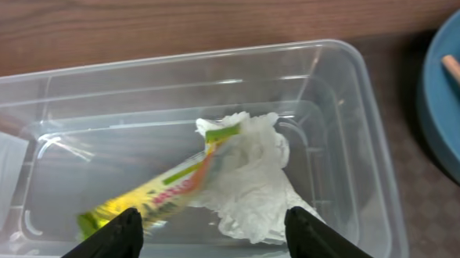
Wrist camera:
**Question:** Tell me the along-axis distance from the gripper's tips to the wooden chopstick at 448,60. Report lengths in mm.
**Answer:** 145 millimetres

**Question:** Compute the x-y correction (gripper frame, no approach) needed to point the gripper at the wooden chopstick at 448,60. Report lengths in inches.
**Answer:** 7.8 inches right, 1.3 inches up

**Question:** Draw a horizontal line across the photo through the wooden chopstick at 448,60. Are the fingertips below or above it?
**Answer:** below

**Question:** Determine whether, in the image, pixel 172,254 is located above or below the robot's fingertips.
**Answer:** below

